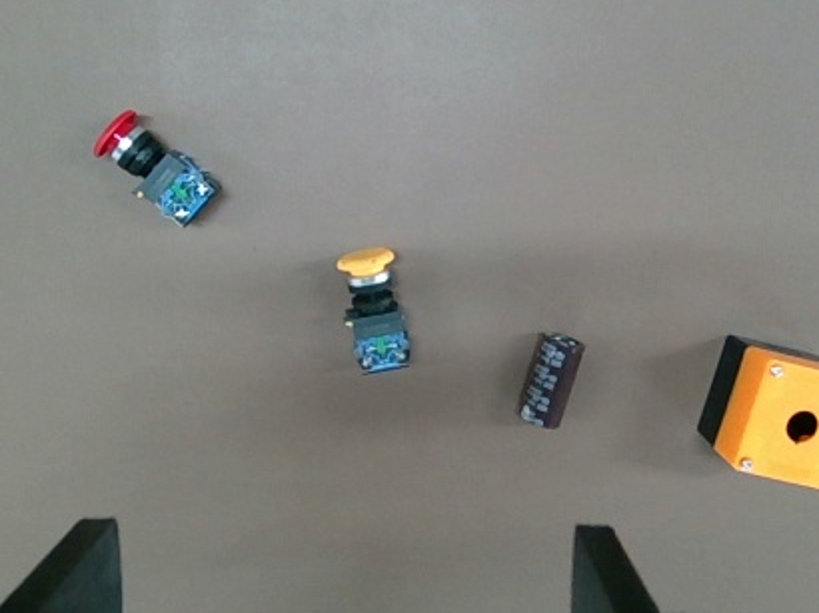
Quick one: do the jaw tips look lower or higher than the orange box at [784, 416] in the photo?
lower

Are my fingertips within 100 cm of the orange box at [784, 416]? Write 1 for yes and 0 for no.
1

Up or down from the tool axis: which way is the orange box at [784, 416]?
down

